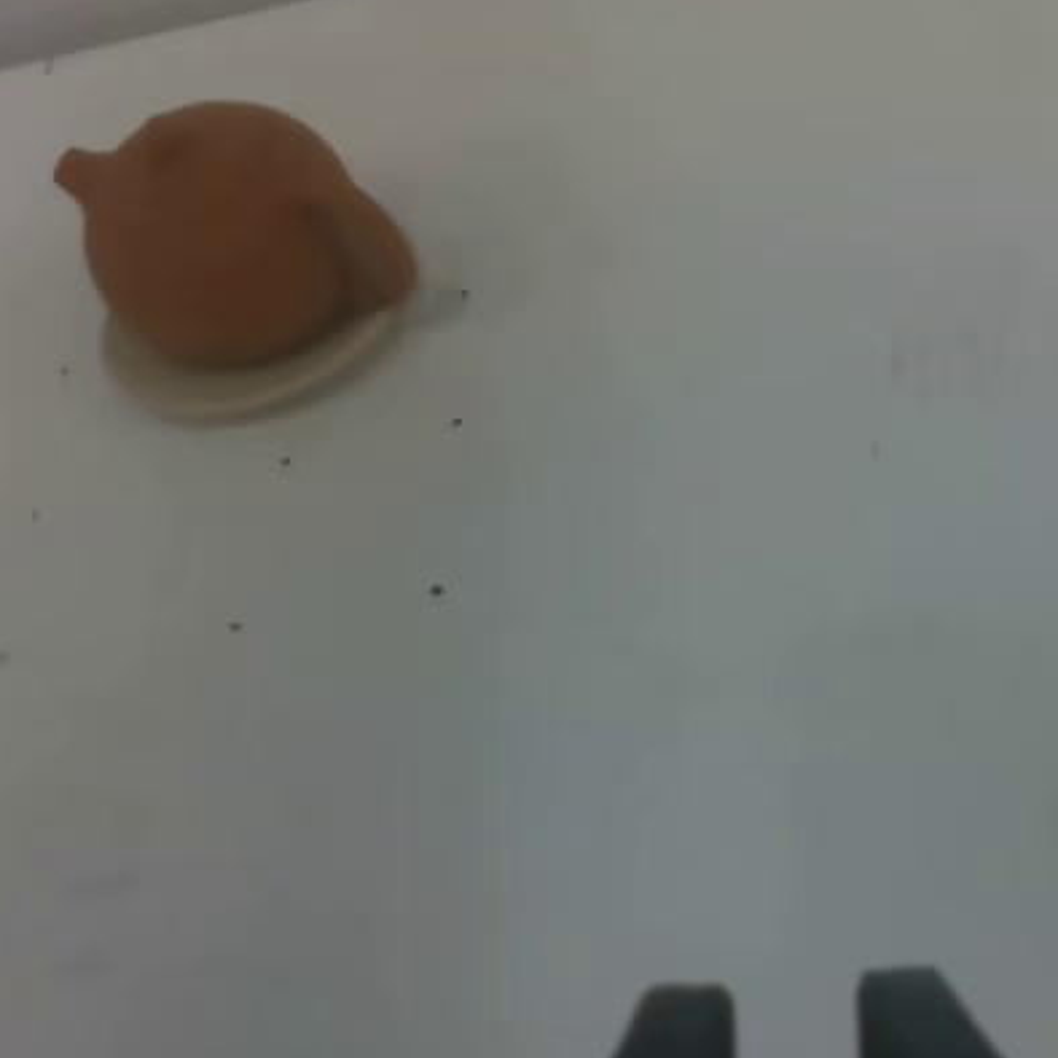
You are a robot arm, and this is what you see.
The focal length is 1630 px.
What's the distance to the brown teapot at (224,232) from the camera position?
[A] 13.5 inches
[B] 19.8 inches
[B] 19.8 inches
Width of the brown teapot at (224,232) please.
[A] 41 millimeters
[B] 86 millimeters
[B] 86 millimeters
